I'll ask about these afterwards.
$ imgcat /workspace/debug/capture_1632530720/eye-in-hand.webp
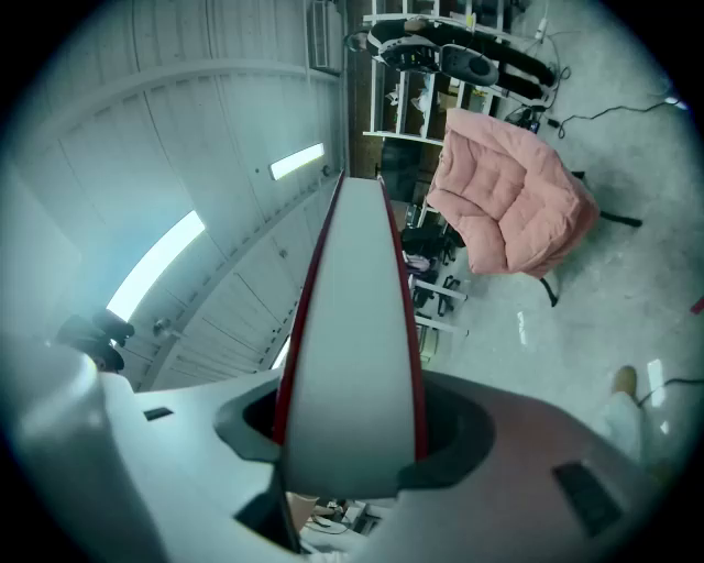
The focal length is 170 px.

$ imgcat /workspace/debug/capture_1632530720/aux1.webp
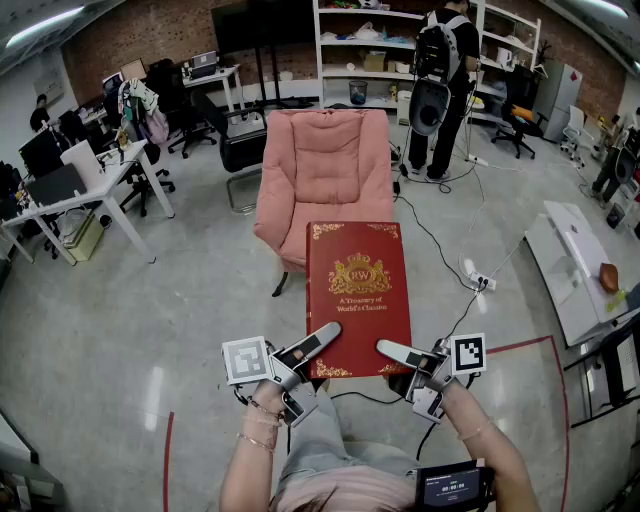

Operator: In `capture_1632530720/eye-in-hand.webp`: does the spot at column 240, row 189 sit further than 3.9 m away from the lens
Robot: no
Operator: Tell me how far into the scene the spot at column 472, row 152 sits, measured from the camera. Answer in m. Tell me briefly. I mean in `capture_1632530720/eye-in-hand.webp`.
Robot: Close to 0.65 m.
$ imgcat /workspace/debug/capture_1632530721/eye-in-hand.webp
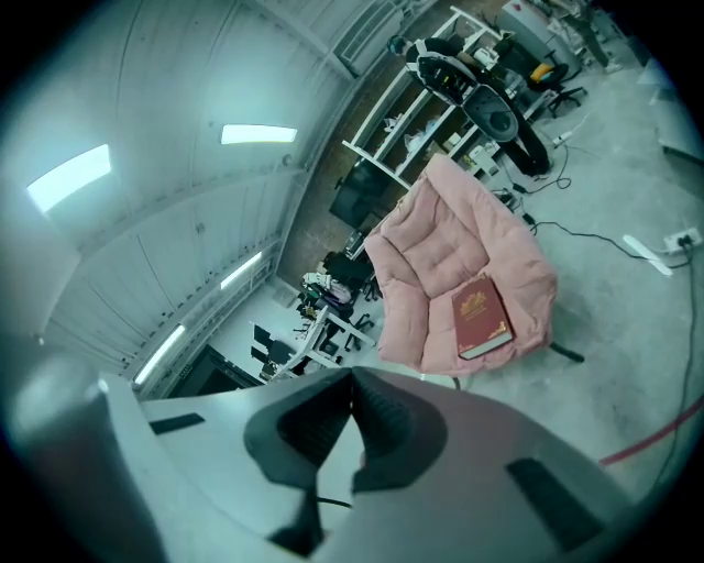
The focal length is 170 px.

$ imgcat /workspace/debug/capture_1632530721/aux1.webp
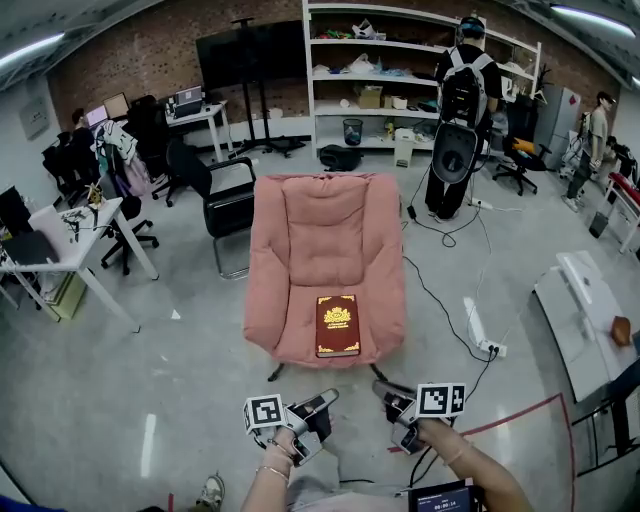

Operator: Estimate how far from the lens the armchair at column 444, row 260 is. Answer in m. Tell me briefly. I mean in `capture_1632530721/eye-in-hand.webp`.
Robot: 0.72 m, roughly.
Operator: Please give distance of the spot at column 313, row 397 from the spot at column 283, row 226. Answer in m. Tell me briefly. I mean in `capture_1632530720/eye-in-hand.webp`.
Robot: Around 2.69 m, point to point.
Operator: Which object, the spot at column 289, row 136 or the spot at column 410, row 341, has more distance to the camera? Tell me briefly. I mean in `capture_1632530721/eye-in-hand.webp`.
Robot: Looks like the spot at column 289, row 136.
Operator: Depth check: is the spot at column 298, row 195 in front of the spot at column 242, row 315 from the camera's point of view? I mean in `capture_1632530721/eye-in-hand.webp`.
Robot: yes
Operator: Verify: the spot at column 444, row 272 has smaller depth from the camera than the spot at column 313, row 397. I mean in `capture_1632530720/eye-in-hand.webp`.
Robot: no
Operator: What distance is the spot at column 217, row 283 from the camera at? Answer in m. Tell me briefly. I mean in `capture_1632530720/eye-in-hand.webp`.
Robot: Somewhere near 1.57 m.
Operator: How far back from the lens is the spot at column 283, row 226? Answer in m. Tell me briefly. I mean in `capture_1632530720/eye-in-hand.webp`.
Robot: It's 2.36 m away.
